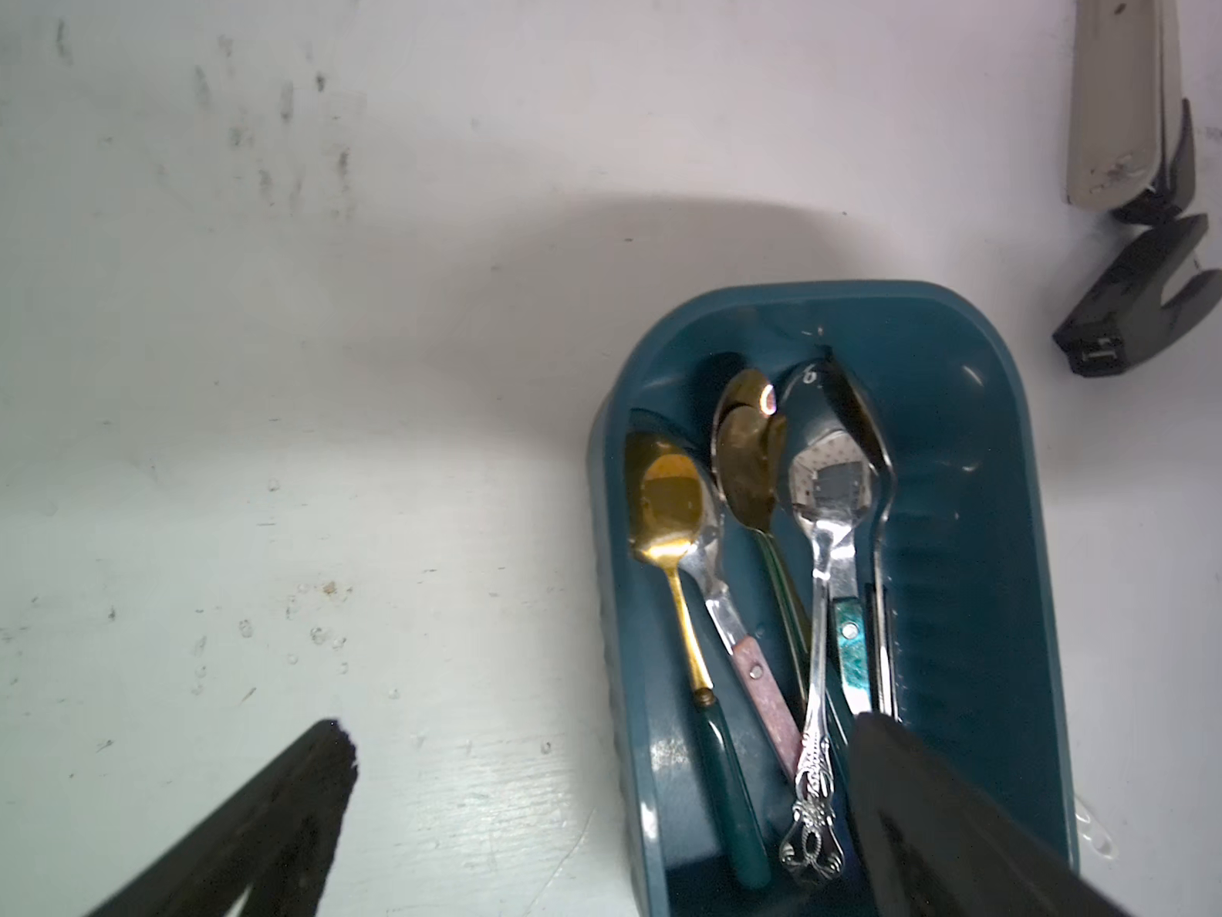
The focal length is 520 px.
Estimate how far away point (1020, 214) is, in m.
0.290
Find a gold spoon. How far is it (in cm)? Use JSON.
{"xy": [663, 481], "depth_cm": 20.1}
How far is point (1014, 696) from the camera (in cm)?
20.1
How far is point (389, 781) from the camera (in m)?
0.185
